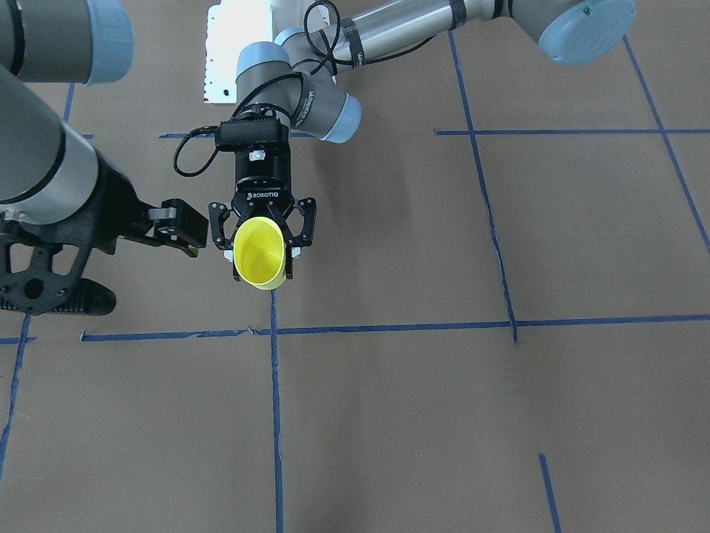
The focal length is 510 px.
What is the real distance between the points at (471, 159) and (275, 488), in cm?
69.7
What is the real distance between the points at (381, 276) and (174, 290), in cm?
35.4
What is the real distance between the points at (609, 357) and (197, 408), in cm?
67.3
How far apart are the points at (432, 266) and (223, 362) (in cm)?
39.4
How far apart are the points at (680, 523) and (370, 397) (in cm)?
47.9
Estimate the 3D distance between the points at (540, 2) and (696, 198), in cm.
54.0
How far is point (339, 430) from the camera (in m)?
0.779
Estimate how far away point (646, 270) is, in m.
0.915
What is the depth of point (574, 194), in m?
0.970
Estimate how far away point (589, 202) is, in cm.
96.6
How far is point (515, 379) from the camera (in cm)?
81.9
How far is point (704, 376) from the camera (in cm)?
84.1
